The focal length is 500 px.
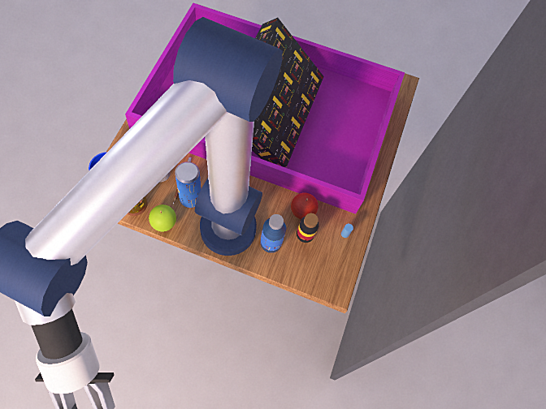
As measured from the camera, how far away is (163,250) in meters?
1.986

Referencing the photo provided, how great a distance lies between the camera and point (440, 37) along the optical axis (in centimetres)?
260.6

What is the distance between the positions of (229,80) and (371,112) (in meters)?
0.815

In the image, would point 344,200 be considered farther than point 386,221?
No

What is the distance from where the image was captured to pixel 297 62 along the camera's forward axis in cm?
125.5

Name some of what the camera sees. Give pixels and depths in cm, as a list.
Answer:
- bottle [307, 228]: 110.7 cm
- can [188, 183]: 106.4 cm

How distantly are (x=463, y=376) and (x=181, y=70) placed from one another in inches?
67.76

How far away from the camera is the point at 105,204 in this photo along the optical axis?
0.639m

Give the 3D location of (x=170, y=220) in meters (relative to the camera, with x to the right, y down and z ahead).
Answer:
(-0.230, 0.035, 1.111)

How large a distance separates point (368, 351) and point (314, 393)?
0.526 m

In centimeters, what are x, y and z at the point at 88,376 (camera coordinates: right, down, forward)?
(-27.9, 25.9, 74.2)

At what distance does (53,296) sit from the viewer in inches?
26.22

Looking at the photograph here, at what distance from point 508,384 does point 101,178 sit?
5.935 feet

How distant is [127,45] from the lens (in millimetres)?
2410

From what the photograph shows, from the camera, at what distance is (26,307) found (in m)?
0.675

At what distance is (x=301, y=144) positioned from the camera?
4.199 ft

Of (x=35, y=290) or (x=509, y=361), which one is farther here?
(x=509, y=361)
